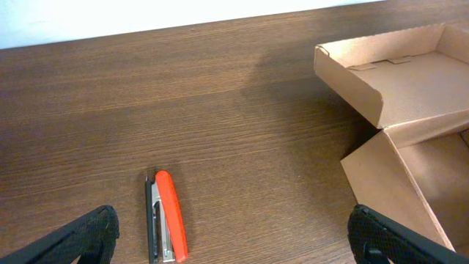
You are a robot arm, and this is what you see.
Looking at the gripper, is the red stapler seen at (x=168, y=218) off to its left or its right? left
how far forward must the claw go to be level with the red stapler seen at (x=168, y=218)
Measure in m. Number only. 0.129
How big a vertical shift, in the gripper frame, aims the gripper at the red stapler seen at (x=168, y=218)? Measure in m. down: 0.136
